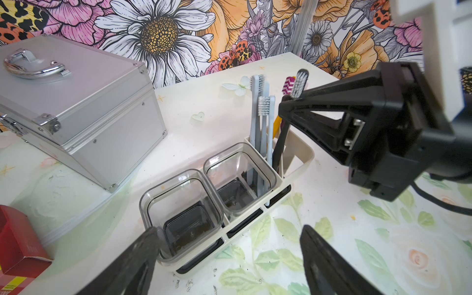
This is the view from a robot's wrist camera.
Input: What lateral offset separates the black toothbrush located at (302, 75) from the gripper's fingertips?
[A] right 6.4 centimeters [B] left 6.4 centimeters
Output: A
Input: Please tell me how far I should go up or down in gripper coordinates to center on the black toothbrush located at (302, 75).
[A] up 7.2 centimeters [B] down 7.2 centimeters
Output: A
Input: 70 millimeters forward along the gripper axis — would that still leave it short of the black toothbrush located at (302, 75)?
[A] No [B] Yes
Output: B
